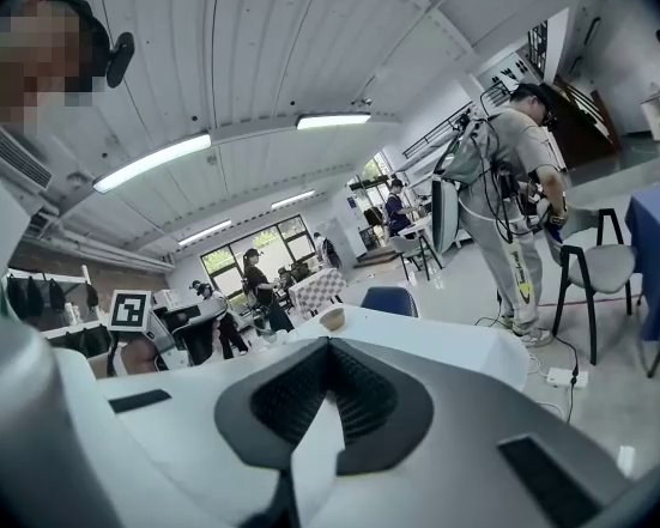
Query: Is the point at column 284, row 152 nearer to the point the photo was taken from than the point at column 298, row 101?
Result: Nope.
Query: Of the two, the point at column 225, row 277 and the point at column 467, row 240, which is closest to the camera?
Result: The point at column 467, row 240.
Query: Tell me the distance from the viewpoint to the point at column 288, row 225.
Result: 4.69 m.
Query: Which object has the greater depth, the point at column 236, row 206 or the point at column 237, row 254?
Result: The point at column 237, row 254.
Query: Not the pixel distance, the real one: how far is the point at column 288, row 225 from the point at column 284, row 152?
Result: 2.12 m.
